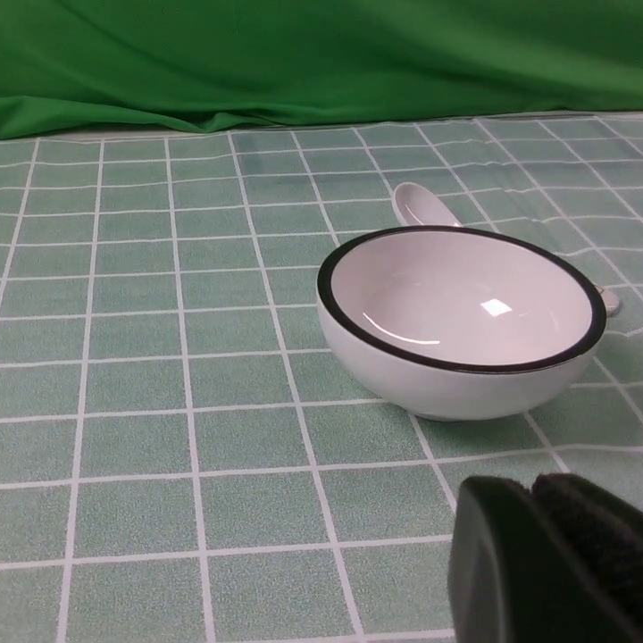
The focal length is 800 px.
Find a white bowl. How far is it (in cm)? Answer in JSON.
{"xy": [460, 316], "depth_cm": 36.3}
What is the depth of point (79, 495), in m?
0.314
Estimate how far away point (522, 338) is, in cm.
34.2
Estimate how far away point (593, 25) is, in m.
0.616
